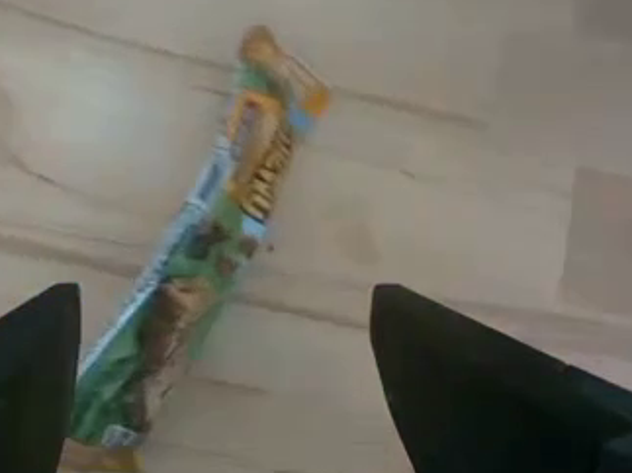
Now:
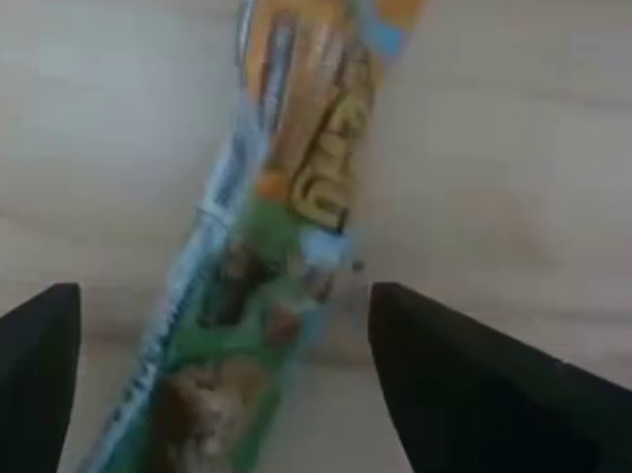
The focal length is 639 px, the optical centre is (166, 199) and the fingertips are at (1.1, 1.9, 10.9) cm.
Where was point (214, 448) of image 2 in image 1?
[182, 325]
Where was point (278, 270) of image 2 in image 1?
[229, 235]
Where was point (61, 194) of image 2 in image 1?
[100, 179]
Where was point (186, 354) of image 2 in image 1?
[174, 272]
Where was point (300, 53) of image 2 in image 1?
[257, 126]
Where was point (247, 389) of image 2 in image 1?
[204, 298]
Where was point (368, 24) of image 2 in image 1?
[292, 111]
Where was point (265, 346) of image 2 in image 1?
[216, 275]
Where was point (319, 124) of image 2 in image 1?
[260, 162]
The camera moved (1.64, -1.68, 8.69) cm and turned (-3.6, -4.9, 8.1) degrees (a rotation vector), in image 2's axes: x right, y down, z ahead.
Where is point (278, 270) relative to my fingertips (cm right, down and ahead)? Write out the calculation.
Same point in image 1: (229, 235)
Lens distortion: small
Without the rotation = (229, 235) rotated by (3.6, 4.9, -8.1) degrees = (286, 182)
Disparity in y = 182 - 270 = -88 px
Pixels from centre = 182 - 199 = -17 px
Depth = (focal length * move down - pixels from centre * move ahead) / disparity = (639 * (-1.68) - (-17) * 8.69) / (-88) = (-1073.52 - (-147.73)) / (-88) = -925.79 / (-88) = 10.5 cm
Right of the camera = (x - centre x) * depth / focal length = (278 - 166) * 10.5 / 639 = 1.8 cm
Down from the camera = (y - centre y) * depth / focal length = (270 - 199) * 10.5 / 639 = 1.2 cm
Offset = (right, down, depth) - fingertips = (1.8, 1.2, 10.5) - (1.1, 1.9, 10.9) = (0.7, -0.7, -0.4) cm
Would closing now pinch that exact spot? yes
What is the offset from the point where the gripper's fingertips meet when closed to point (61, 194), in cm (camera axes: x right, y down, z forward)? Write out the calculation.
Same point in image 1: (100, 179)
Lens distortion: small
Without the rotation = (100, 179) rotated by (3.6, 4.9, -8.1) degrees = (150, 145)
Disparity in x = 150 - 61 = 89 px
Pixels from centre = 150 - 166 = -16 px
Depth = (focal length * move right - pixels from centre * move ahead) / disparity = (639 * 1.64 - (-16) * 8.69) / 89 = (1047.96 - (-139.04)) / 89 = 1187 / 89 = 13.3 cm
Right of the camera = (x - centre x) * depth / focal length = (61 - 166) * 13.3 / 639 = -2.2 cm
Down from the camera = (y - centre y) * depth / focal length = (194 - 199) * 13.3 / 639 = -0.1 cm
Offset = (right, down, depth) - fingertips = (-2.2, -0.1, 13.3) - (1.1, 1.9, 10.9) = (-3.3, -2.0, 2.4) cm
Would closing now pinch that exact spot? no
